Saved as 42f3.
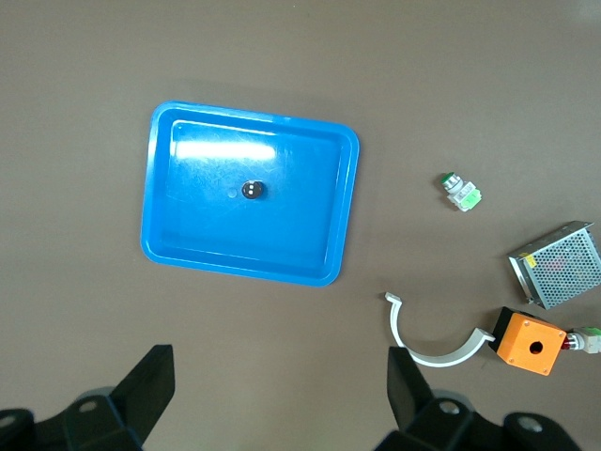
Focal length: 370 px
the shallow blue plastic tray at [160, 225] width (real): 0.334 metres
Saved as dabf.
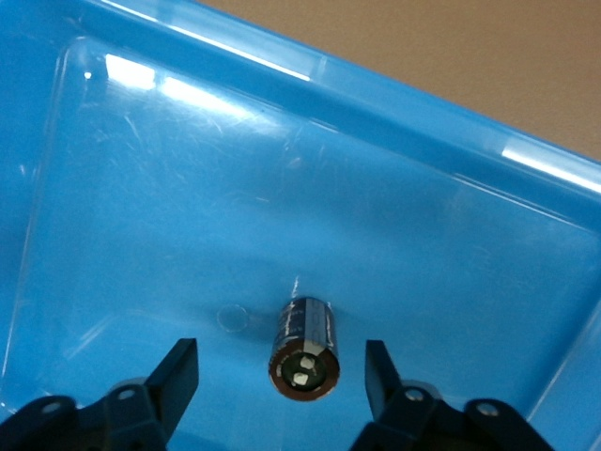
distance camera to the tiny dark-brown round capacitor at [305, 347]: 0.150 metres
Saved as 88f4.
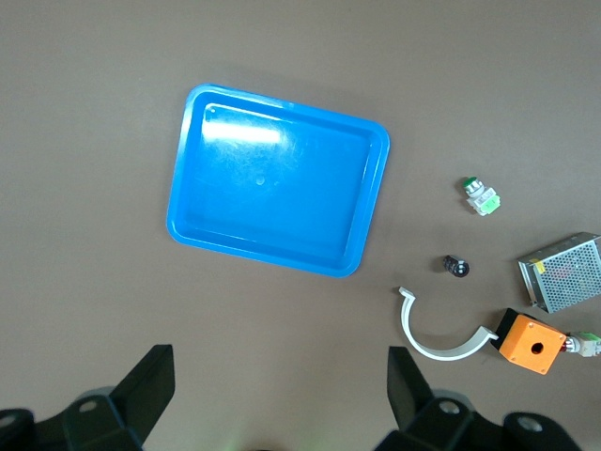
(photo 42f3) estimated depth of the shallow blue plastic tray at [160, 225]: 0.617 metres
